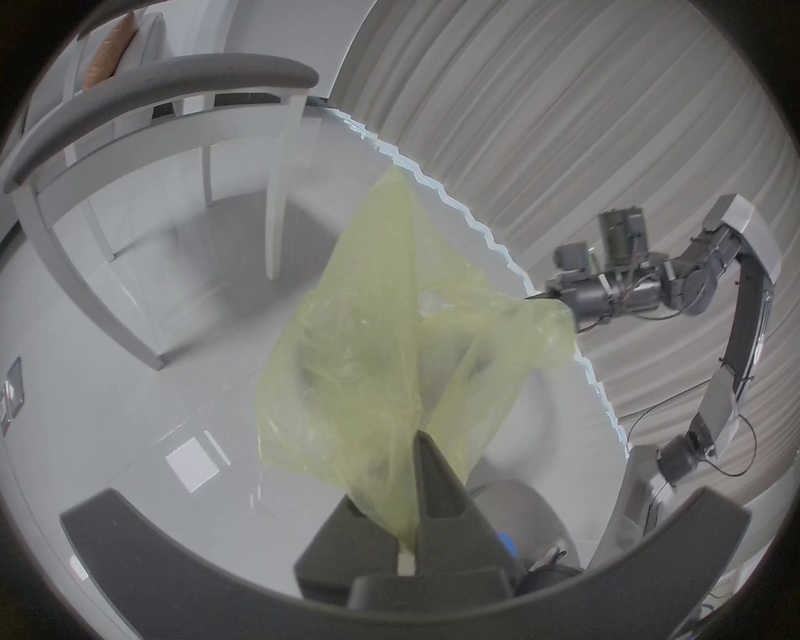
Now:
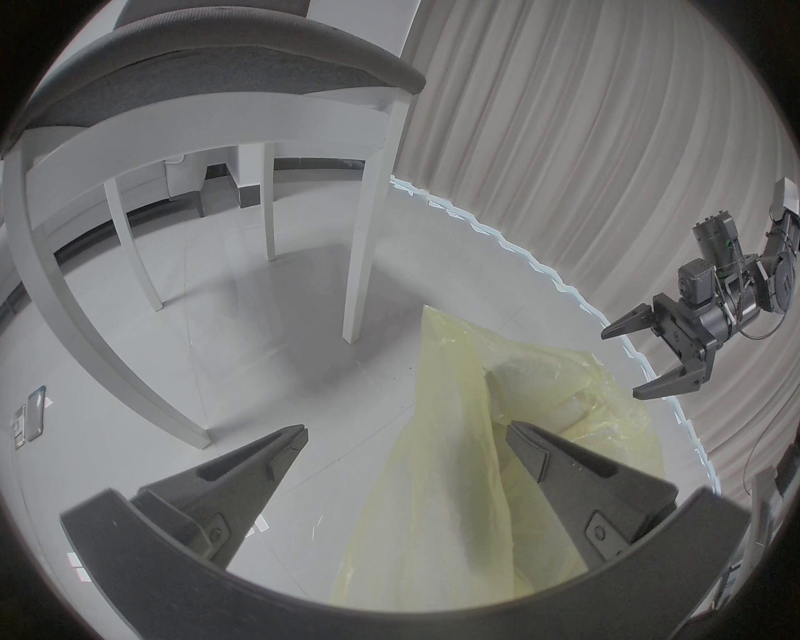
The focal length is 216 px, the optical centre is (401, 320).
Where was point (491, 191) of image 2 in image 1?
[439, 144]
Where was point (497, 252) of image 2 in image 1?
[434, 205]
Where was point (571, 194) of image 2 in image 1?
[516, 160]
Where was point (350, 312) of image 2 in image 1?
[270, 254]
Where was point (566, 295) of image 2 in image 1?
[495, 253]
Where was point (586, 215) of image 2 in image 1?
[526, 182]
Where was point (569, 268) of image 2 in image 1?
[502, 228]
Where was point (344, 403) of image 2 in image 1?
[265, 328]
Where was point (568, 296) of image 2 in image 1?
[497, 254]
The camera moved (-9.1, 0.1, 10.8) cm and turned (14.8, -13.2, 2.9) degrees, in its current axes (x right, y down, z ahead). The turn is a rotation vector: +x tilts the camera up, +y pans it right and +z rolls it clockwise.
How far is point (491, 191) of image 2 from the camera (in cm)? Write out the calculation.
Same point in image 1: (439, 144)
Lens distortion: too large to triangulate
Estimated depth ≈ 116.1 cm
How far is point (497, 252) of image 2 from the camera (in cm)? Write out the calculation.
Same point in image 1: (434, 205)
Lens distortion: too large to triangulate
Estimated depth ≈ 108.4 cm
